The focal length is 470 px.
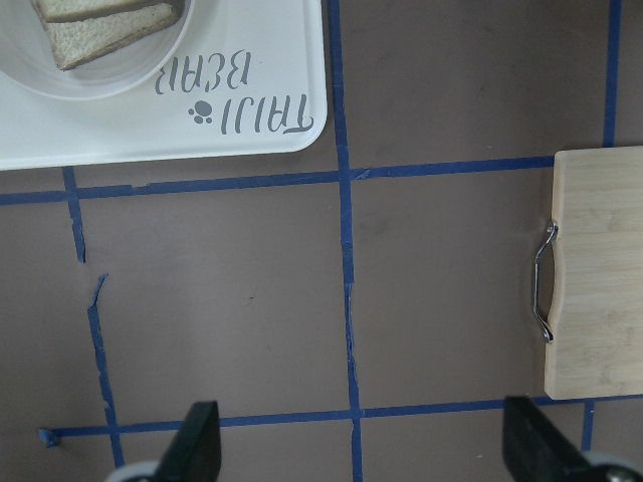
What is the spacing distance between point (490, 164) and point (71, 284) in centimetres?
40.1

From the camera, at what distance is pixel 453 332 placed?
1.494 ft

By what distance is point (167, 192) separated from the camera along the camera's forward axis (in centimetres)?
42.1

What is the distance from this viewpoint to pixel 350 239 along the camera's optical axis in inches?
17.09

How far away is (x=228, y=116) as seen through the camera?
407 mm

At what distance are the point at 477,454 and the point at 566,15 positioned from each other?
1.397 feet

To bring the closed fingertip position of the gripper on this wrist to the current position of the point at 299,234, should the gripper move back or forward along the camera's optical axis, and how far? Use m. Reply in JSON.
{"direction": "forward", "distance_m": 0.272}

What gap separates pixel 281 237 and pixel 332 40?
0.177m

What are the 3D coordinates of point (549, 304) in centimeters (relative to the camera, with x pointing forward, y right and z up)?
(44.9, 21.6, -6.1)

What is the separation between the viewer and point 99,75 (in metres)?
0.399

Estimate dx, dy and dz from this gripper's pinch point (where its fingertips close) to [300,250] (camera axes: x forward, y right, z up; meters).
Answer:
(0.276, -0.033, 0.049)

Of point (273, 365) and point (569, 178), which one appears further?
point (273, 365)

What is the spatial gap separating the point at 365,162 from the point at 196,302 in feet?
0.675

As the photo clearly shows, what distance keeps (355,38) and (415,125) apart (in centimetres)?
9.0

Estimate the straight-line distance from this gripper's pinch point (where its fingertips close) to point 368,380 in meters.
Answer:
0.317

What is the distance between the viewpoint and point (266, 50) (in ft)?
1.302

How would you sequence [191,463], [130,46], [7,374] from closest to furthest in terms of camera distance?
[191,463] < [130,46] < [7,374]

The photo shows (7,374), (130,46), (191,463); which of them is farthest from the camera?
(7,374)

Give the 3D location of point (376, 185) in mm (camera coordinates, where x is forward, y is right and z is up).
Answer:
(424, 48, 51)

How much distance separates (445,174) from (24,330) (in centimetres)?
42.2

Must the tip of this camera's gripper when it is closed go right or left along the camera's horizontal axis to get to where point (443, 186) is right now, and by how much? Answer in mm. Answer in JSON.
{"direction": "right", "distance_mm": 97}

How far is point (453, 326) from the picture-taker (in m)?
0.454

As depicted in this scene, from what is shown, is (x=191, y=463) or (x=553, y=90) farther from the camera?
(x=553, y=90)

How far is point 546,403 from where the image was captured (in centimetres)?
47.3

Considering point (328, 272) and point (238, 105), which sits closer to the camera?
point (238, 105)

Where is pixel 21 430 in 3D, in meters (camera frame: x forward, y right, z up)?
(0.469, -0.306, -0.192)

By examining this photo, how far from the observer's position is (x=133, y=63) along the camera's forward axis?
39.8cm
